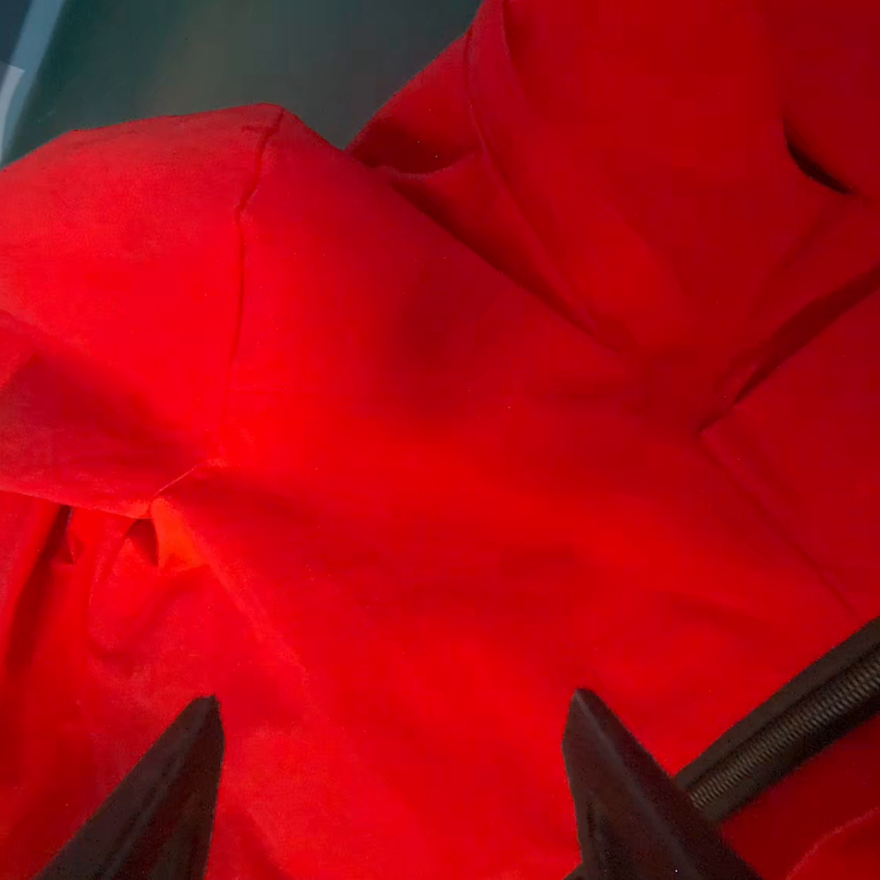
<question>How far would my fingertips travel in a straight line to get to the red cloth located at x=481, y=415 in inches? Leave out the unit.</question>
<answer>4</answer>
